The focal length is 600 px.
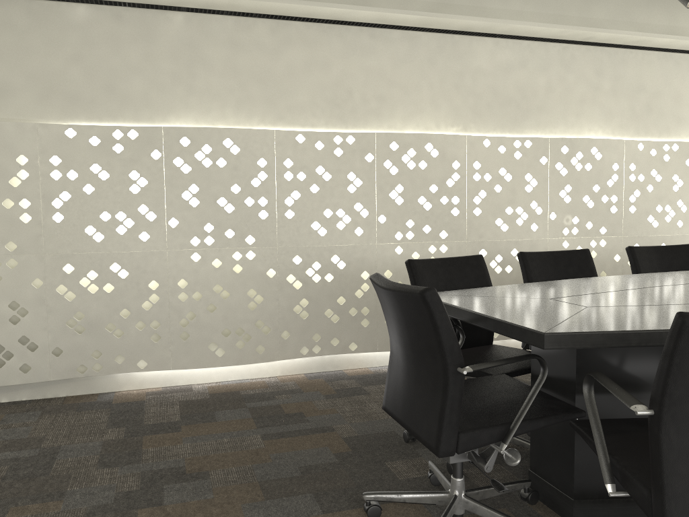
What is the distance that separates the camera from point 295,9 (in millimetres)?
3165

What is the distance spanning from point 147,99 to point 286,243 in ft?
3.48

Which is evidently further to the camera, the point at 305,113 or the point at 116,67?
the point at 305,113

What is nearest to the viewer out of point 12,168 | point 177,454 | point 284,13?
point 177,454

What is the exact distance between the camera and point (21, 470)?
2236 mm

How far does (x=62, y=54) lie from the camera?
3026 millimetres

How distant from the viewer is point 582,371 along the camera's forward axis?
1.76 m

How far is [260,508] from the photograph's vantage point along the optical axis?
1.92 metres

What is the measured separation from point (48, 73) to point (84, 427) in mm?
1756

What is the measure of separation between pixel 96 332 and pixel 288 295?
103 centimetres

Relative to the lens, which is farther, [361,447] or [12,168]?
[12,168]

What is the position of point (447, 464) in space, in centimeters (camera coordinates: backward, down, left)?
(-217, 75, -37)

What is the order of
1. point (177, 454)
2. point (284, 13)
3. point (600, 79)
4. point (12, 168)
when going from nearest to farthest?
point (177, 454) → point (12, 168) → point (284, 13) → point (600, 79)

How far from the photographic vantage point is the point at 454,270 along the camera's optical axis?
2521 mm

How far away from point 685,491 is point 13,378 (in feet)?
9.72

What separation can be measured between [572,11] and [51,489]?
3926 millimetres

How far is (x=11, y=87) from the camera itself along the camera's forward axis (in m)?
2.97

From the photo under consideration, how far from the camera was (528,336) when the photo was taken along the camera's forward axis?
58.1 inches

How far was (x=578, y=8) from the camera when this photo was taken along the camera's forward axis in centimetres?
391

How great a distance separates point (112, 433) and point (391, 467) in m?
1.24

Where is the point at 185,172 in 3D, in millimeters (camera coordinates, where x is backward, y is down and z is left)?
(-3245, -467, 865)

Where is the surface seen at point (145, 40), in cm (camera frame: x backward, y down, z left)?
(-314, -114, 105)
